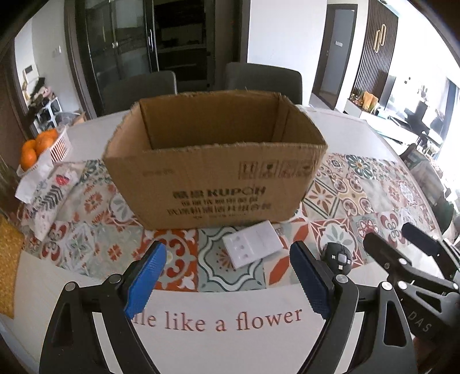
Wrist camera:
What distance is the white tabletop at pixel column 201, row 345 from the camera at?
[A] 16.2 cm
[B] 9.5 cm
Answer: [A]
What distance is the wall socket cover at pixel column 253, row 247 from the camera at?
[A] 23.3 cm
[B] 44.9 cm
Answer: [A]
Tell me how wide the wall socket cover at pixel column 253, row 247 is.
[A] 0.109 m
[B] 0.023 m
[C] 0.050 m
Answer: [C]
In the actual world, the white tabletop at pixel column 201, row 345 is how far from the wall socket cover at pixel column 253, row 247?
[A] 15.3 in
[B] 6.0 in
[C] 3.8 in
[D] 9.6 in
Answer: [B]
